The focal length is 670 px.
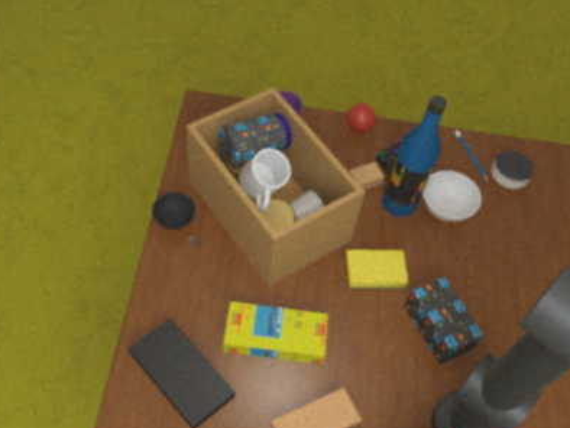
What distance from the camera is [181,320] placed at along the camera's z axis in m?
1.233

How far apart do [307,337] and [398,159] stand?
38.7 centimetres

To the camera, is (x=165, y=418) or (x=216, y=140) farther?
(x=216, y=140)

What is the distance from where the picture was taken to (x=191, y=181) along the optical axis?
4.620 ft

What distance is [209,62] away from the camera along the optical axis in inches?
101.92

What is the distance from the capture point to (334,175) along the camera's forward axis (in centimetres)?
127.1

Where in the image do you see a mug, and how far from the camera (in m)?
(268, 172), 1.325 m

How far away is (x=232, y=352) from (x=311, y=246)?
24.7 cm

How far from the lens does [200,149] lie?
126.9 centimetres

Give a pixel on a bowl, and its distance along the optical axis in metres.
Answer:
(174, 210), 1.366 metres

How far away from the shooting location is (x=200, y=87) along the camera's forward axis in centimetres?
251.3

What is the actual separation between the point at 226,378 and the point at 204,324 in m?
0.112

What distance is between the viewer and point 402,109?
2534 mm

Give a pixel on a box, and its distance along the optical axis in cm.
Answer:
(368, 175), 143.1 cm

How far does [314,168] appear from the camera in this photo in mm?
1329

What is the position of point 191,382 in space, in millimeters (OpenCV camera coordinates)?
(-161, 290, 1139)

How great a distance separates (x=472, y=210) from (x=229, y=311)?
1.830 ft

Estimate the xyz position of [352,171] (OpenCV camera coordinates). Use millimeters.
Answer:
(143, -90, 1434)

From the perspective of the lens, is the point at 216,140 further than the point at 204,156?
Yes
